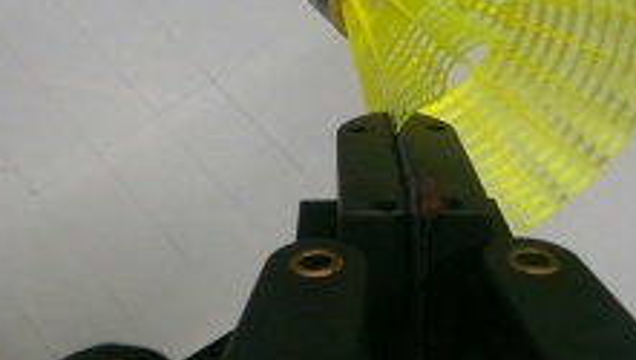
Input: Is the spot at pixel (x=211, y=156) less than 25 in out from the lens? Answer yes or no.
Output: yes
Input: Is the spot at pixel (x=56, y=159) less than 5.8 in out from the lens? Answer yes or no.
Output: no
Input: Is the spot at pixel (x=142, y=148) less than 17 in out from the lens? Answer yes or no.
Output: yes
Input: Is the spot at pixel (x=410, y=10) less than 2.4 in out from the lens? Answer yes or no.
Output: no
Input: Is the spot at pixel (x=4, y=44) less than 30 in out from the lens? Answer yes or no.
Output: yes
